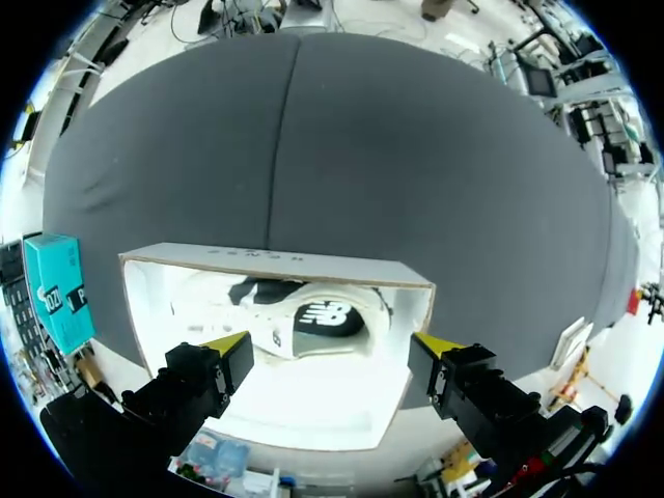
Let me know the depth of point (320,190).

about 0.274 m

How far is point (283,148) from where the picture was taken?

about 0.262 m

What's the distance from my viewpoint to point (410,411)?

about 0.345 m

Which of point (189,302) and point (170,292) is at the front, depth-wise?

point (189,302)

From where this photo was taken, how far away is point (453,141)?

about 0.264 m

